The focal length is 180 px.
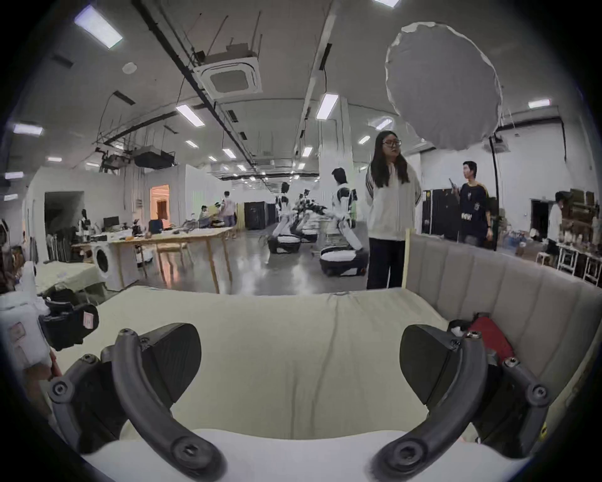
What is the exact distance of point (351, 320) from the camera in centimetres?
71.8

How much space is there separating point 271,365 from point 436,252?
0.844 metres

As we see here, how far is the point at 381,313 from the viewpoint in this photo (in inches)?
29.13

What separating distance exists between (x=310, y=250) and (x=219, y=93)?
3808mm

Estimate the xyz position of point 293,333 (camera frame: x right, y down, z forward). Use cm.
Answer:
(-3.3, 37.1, 65.1)

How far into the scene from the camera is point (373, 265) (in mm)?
1336

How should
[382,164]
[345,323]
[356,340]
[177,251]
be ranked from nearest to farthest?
[356,340] → [345,323] → [382,164] → [177,251]

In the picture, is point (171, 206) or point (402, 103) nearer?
point (402, 103)

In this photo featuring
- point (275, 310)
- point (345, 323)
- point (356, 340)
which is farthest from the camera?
point (275, 310)

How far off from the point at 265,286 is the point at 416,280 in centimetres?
181.4

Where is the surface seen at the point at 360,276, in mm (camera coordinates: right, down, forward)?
(837, 505, 2391)

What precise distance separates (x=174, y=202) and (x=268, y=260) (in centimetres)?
525.2

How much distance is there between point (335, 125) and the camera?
528.0 cm

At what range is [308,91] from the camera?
3.543m

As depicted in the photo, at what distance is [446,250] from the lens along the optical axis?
622 millimetres

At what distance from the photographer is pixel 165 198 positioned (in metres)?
5.613

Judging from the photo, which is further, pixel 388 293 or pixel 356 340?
pixel 388 293

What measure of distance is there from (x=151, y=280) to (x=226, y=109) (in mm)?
6348

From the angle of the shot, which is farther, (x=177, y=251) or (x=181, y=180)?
(x=181, y=180)

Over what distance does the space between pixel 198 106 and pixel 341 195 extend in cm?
414.9

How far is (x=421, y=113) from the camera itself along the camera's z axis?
76.7 cm

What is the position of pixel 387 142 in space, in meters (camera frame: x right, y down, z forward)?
(0.663, -0.755, 1.125)

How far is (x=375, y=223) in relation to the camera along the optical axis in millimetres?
1289
